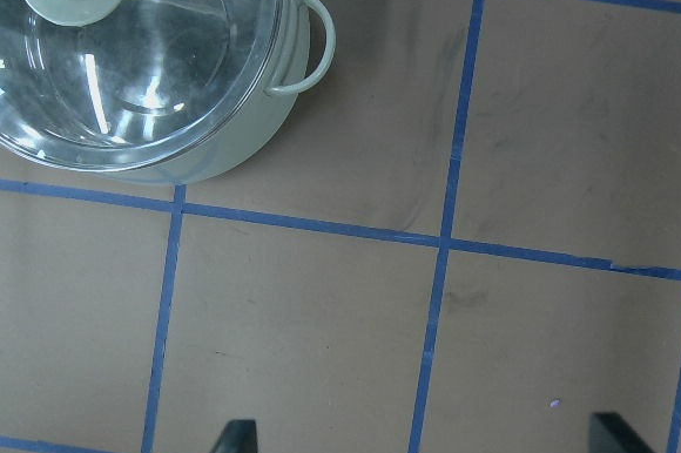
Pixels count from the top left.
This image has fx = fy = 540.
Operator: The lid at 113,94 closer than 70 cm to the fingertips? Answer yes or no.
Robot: Yes.
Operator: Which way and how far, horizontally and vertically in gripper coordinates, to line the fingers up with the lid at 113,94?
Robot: Left 21.2 cm, up 13.4 cm.
